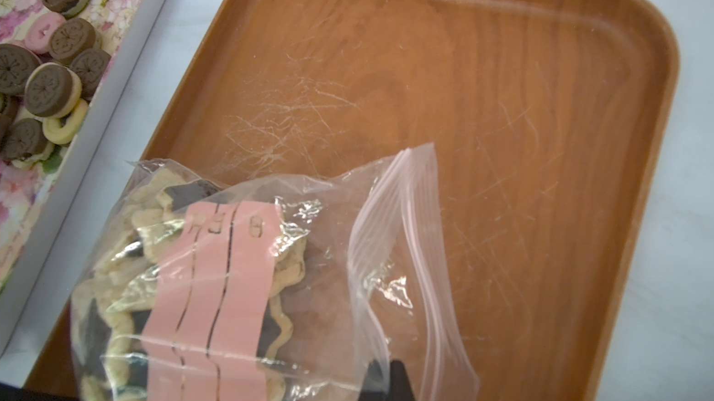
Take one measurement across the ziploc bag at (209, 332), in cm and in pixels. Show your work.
Real span ≈ 13.6 cm
Edges: (72, 340), (455, 318)
Apparent span = √((455 − 72)² + (340 − 318)²) = 384 px
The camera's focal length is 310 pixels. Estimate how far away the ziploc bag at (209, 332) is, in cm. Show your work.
Distance = focal length × real span / apparent span = 310 × 13.6 / 384 = 11.0 cm
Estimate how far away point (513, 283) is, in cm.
11.8
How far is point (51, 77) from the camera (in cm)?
18.0
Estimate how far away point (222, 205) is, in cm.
11.8
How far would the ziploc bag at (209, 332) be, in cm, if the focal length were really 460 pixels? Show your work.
Distance = focal length × real span / apparent span = 460 × 13.6 / 384 = 16.3 cm
